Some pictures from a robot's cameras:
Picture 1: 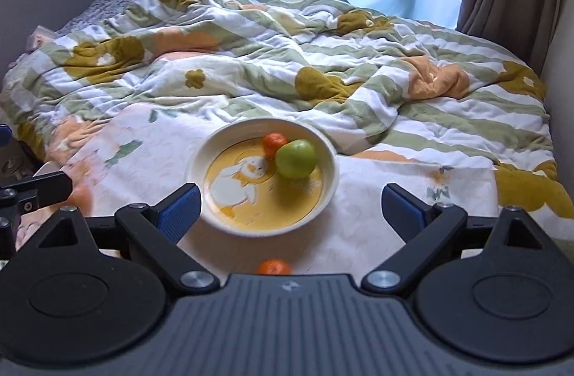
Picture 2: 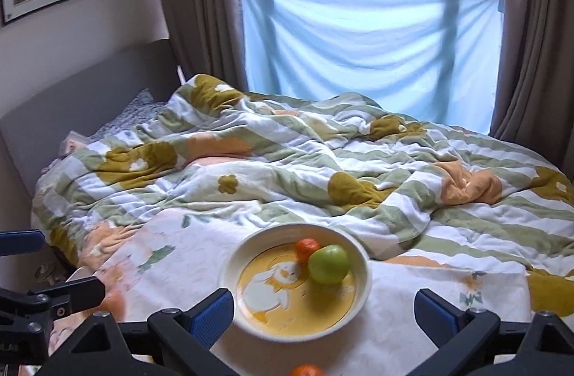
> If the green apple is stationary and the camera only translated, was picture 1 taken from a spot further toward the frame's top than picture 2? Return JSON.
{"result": "no"}
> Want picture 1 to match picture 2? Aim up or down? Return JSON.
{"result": "up"}
